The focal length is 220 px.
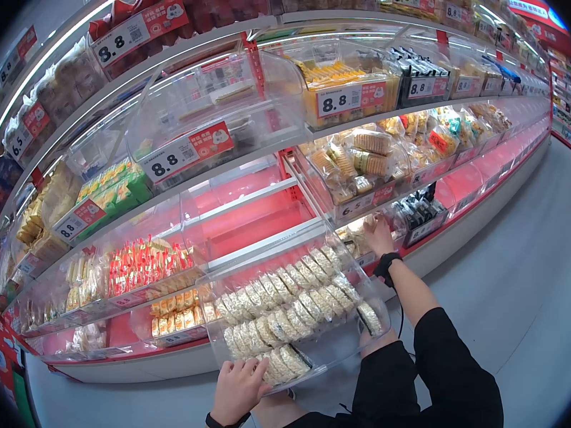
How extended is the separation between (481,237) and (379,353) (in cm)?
88.8

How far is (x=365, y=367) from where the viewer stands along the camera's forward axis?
406mm

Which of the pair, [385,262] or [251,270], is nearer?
[385,262]

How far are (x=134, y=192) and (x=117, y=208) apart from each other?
6.1cm

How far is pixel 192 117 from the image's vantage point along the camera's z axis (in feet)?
2.229

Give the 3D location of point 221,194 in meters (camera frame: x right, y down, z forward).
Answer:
(-0.373, -0.115, 1.229)

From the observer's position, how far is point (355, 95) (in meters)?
0.370

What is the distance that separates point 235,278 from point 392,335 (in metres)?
0.425

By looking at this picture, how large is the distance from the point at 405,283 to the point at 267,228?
2.118 ft

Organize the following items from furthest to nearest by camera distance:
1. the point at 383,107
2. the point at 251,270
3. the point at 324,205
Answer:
the point at 324,205
the point at 251,270
the point at 383,107

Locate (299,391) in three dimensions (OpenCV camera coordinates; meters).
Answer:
(0.052, 0.722, 0.673)

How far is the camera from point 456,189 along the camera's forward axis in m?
0.756

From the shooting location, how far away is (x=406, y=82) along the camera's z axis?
1.238 ft

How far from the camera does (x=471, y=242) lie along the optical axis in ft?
2.614

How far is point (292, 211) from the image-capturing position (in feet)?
3.209

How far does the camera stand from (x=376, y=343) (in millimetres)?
418

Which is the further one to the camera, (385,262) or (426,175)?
(426,175)

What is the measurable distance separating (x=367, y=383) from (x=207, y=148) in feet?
2.022

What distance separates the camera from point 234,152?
39.7 centimetres

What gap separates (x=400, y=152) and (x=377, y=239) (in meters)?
0.260

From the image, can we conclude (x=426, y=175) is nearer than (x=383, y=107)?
No

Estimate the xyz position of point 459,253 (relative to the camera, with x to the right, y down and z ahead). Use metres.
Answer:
(0.839, 0.185, 0.795)

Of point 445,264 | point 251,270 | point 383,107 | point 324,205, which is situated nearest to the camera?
point 383,107
